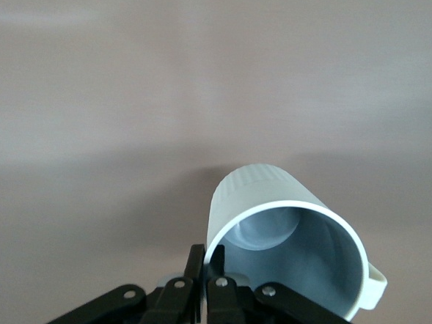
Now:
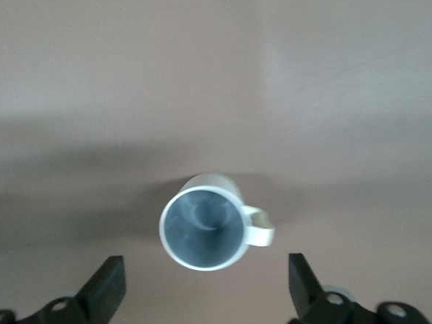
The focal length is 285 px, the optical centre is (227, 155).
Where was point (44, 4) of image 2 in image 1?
out of view
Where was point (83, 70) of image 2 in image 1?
[7, 122]
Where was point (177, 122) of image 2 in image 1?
[104, 170]
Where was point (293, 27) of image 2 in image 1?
[216, 64]
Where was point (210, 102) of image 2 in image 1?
[135, 148]
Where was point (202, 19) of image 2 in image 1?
[121, 63]
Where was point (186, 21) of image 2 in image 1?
[105, 66]
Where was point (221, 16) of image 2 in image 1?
[139, 58]
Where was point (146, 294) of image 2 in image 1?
out of view
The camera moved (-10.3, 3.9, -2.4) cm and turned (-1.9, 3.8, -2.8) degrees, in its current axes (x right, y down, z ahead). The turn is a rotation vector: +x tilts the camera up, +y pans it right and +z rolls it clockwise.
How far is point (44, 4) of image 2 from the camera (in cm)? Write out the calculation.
Match in image 1: out of view, so can't triangulate
Depth ≈ 31.7 cm
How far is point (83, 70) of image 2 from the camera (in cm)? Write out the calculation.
Match in image 1: (7, 122)
Lens distortion: small
Without the rotation = (7, 122) rotated by (1.9, -3.8, 2.8) degrees = (-24, 98)
Parallax in x = -24 − 83 = -107 px
Pixels from centre = -24 − 227 = -251 px
Depth = (focal length × move right − pixels from centre × move ahead) ÷ parallax = (285 × (-10.3) − (-251) × (-2.4)) ÷ (-107) = (-2935.5 − 602.4) ÷ (-107) = -3537.9 ÷ (-107) = 33.1 cm
